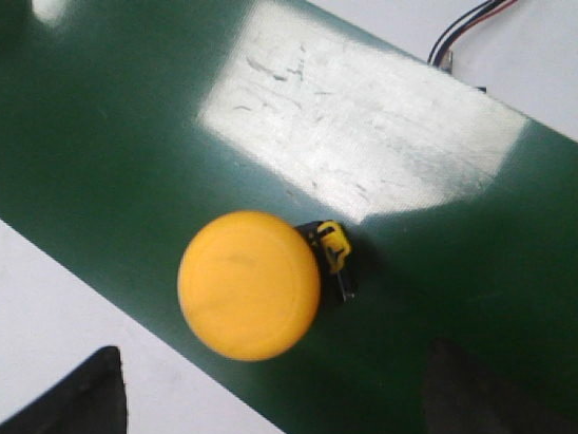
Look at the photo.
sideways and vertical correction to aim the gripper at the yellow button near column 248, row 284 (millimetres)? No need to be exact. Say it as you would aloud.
Nine millimetres to the left, thirteen millimetres up

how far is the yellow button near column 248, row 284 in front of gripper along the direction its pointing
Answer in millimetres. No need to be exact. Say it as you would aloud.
Twenty-four millimetres

